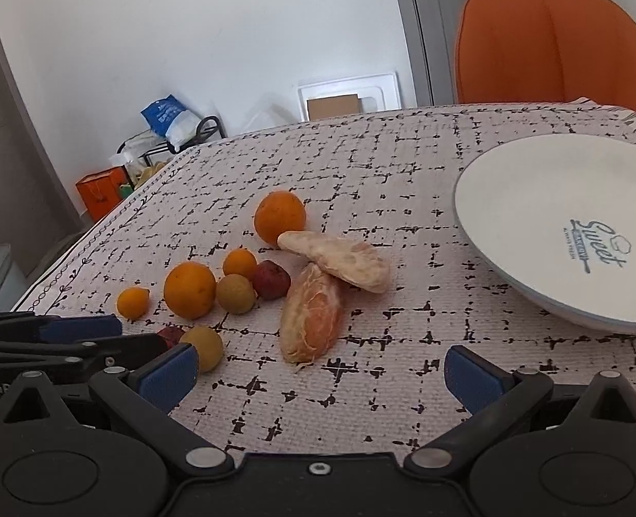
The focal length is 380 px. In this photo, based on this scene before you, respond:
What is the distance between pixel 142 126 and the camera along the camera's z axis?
2.030 m

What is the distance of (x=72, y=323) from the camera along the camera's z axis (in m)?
0.195

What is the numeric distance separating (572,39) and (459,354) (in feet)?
2.559

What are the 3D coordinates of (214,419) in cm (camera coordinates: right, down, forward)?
(-5.4, 8.4, 18.3)

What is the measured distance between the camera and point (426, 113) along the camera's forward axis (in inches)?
17.91

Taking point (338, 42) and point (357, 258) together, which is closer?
point (357, 258)

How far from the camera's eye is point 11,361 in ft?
0.377

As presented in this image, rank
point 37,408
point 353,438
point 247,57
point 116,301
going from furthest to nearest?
point 247,57, point 116,301, point 353,438, point 37,408

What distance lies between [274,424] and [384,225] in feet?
0.545

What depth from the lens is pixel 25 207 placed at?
2.072 metres

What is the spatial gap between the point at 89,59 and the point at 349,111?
5.295 feet

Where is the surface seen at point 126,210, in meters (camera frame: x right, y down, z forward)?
(-0.249, -0.062, 0.453)

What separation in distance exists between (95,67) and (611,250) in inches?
98.58

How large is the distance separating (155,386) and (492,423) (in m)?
0.086

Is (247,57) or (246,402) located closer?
(246,402)

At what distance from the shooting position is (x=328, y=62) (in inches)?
62.26

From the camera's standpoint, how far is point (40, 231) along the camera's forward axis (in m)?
2.221

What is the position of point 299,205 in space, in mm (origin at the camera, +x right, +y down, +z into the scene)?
(-14, -39, 285)

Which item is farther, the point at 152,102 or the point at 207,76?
the point at 152,102

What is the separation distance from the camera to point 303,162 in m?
0.407

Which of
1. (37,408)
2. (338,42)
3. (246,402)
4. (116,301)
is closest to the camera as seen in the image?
(37,408)

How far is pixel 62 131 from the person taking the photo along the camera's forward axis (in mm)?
2172

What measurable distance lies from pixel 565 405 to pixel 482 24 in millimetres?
713
